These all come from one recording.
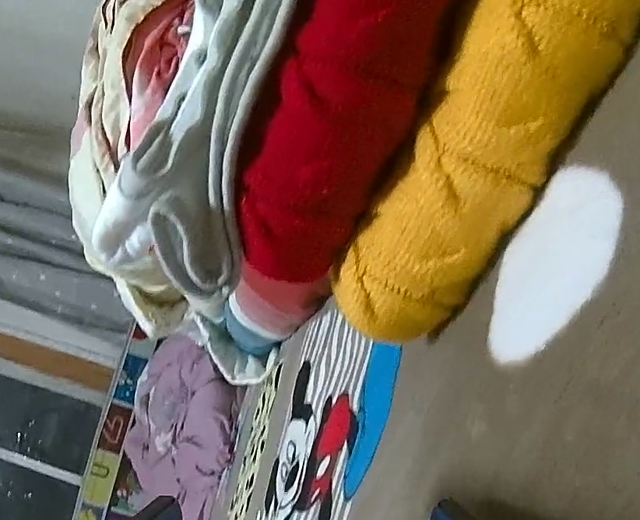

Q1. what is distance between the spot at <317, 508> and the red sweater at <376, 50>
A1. 25.4 cm

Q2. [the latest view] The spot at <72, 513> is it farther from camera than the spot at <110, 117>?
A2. Yes

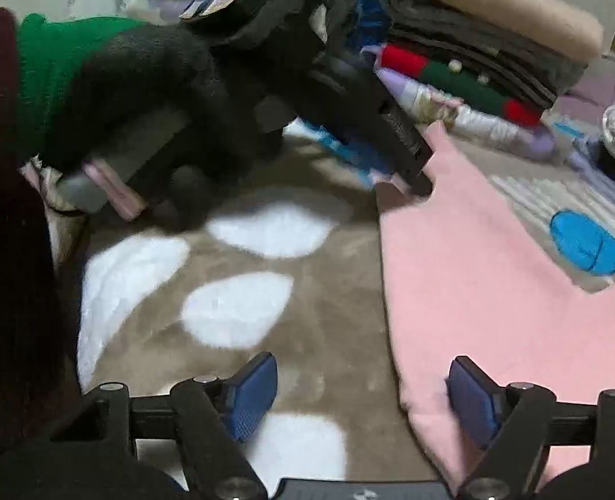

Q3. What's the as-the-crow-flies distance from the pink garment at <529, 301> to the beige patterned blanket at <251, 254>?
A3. 13.8 cm

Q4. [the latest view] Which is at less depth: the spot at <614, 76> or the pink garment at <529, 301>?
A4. The pink garment at <529, 301>

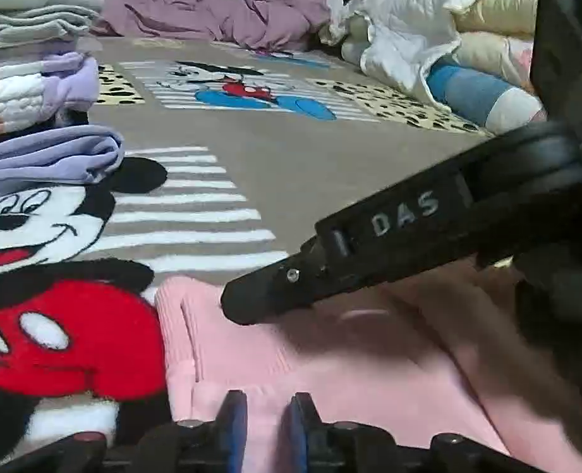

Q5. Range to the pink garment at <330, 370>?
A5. 16.8 cm

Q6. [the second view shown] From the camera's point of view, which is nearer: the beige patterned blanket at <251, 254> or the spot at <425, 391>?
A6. The spot at <425, 391>

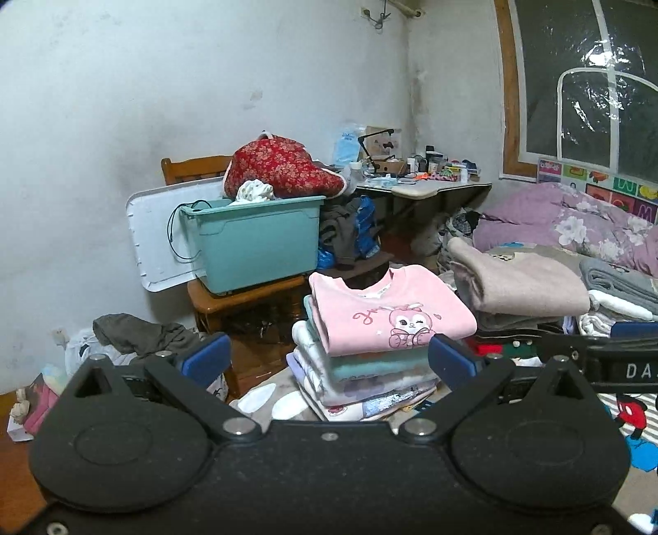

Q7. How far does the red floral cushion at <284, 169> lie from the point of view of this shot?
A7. 108.5 cm

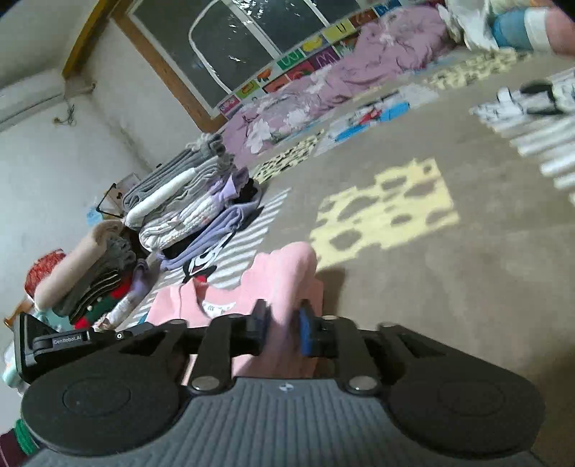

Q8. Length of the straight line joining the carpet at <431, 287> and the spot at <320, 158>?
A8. 40.7 cm

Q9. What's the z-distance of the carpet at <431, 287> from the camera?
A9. 13.3 cm

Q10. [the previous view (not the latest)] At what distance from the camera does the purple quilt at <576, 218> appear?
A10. 118.6 cm

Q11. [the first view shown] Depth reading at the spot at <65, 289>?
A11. 180.1 cm

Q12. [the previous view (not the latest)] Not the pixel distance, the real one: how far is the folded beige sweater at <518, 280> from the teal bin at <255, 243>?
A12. 81.1 cm

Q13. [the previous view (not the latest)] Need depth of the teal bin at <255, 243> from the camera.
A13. 100.7 cm

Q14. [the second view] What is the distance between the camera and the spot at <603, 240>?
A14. 29.7 cm

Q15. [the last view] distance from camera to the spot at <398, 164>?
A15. 27.5 cm

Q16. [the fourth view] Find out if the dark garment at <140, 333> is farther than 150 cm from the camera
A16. No

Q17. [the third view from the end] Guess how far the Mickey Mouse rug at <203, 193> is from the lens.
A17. 30.5 cm

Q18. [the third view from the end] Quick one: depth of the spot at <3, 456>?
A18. 11.3 cm

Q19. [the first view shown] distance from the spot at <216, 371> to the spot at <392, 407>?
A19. 122.9 cm

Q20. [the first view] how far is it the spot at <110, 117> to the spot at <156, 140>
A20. 48.7 cm

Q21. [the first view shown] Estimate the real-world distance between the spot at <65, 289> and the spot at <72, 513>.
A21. 74.1 cm

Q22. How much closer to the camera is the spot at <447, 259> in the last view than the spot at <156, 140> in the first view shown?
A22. 6.7 cm

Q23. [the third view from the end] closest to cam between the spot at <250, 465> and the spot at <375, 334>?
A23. The spot at <250, 465>

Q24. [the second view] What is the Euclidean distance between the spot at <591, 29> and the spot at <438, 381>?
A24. 39.9 cm

